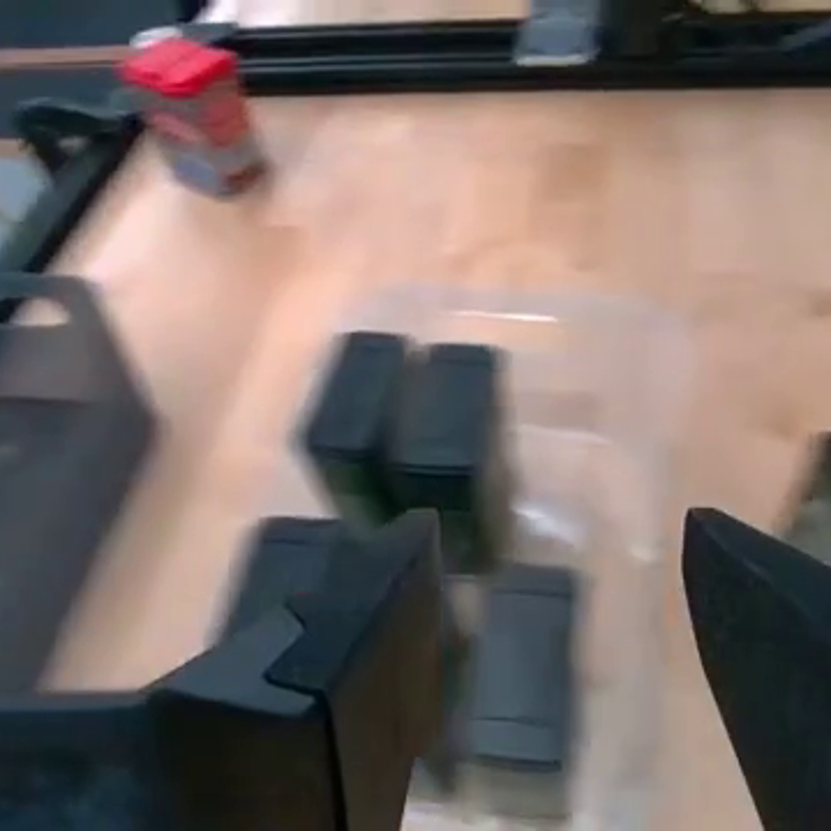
- axial distance tip to the container seen at (596, 347): 28 cm
- the container seen at (596, 347) horizontal side vs hand: right
